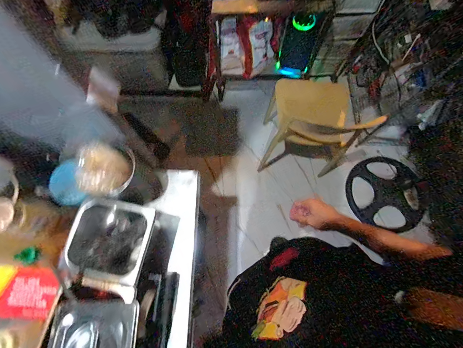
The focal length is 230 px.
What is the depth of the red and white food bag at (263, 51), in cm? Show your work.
Edges: (252, 15), (251, 78)
Actual size ≈ 37.2 cm
Apparent size = √((252 − 251)² + (78 − 15)²) = 63 px
Distance = focal length × actual size / apparent size = 230 × 37.2 / 63 = 135.8 cm
